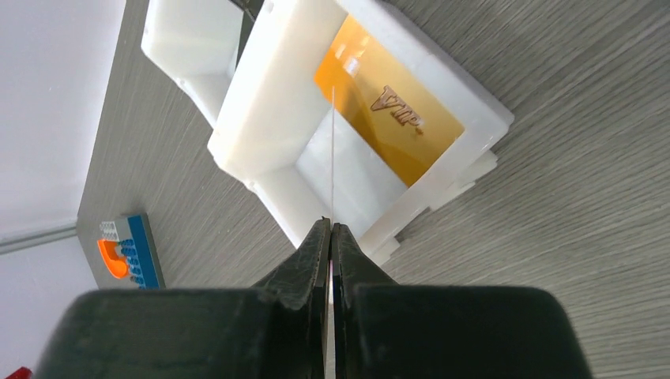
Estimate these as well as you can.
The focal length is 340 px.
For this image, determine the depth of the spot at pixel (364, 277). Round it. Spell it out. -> three inches
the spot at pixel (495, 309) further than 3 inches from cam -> no
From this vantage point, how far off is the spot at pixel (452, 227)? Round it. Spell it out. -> nine inches
